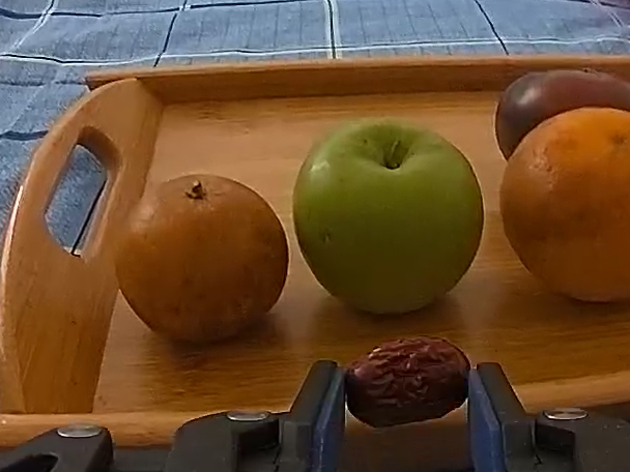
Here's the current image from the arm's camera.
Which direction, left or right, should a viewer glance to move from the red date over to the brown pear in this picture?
left

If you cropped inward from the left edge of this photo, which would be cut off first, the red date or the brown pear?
the brown pear

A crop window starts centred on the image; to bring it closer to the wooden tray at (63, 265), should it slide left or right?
left

